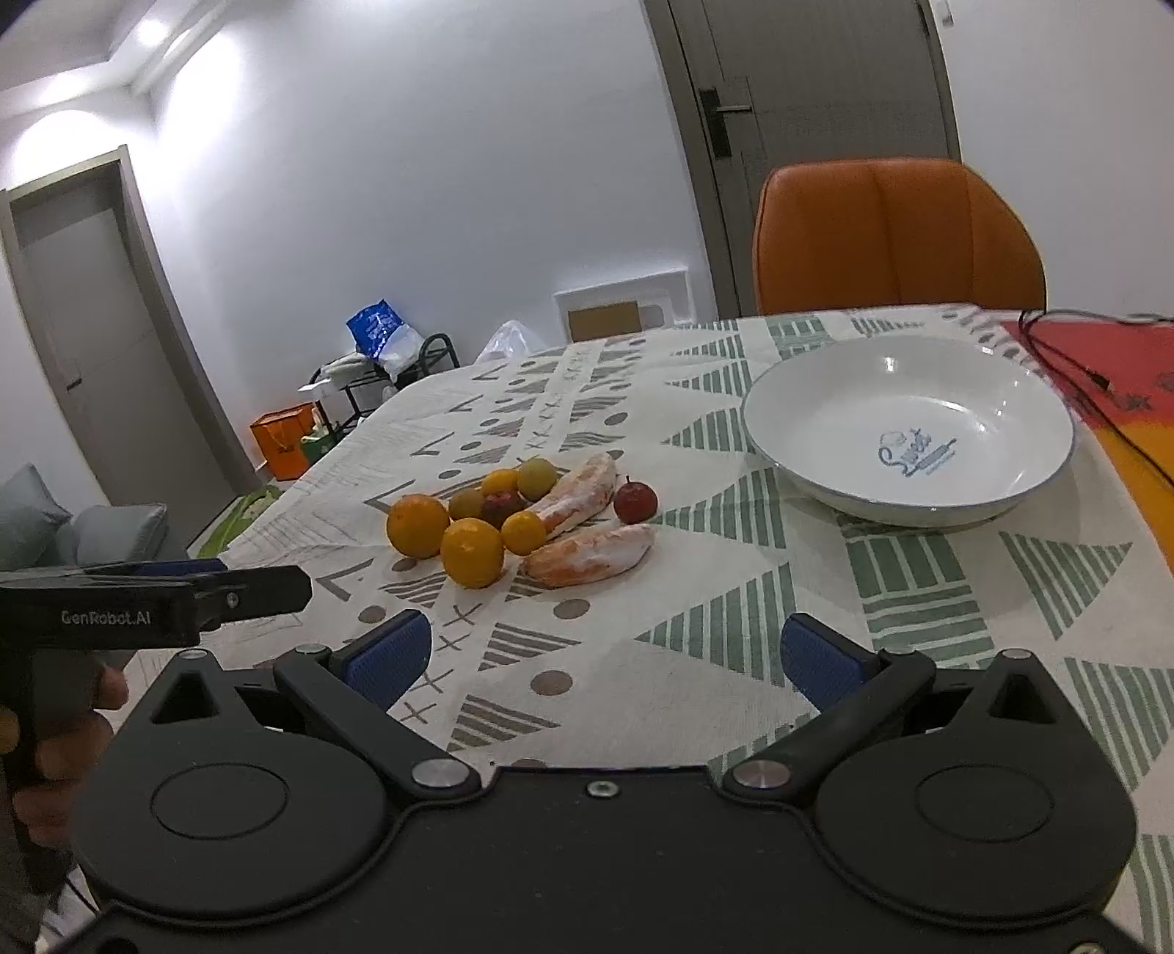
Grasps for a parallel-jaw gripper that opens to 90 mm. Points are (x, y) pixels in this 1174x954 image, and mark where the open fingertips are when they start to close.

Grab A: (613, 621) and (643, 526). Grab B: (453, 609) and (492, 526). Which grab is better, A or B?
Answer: B

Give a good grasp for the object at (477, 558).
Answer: [[558, 615], [604, 525]]

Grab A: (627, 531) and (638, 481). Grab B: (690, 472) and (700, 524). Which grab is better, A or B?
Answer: A

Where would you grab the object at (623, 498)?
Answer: [[632, 533], [638, 479]]

